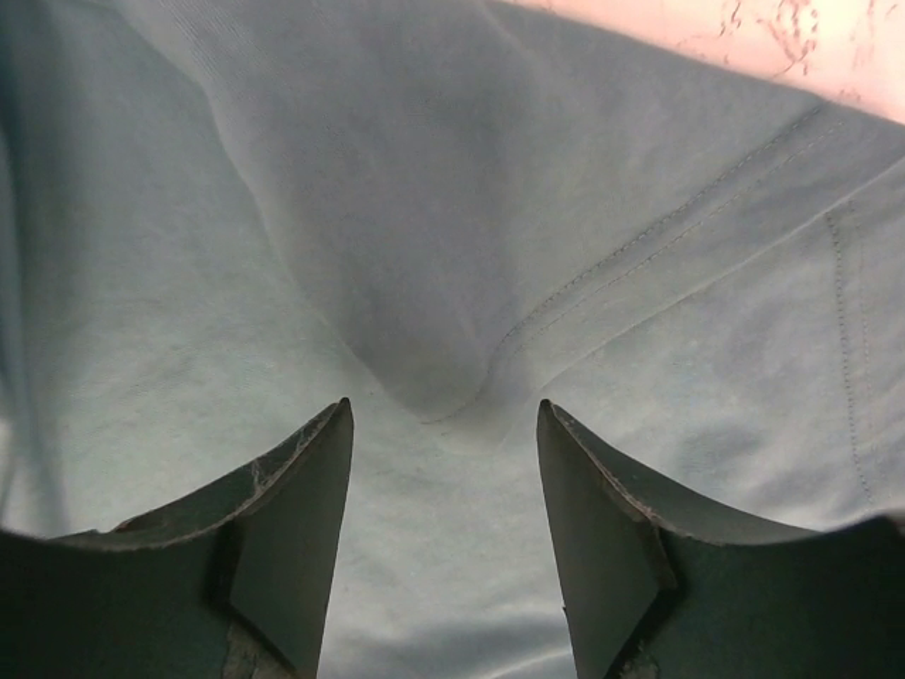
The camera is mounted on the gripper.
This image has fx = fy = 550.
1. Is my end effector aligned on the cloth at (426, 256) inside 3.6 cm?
Yes.
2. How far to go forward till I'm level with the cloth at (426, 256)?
3.7 cm.
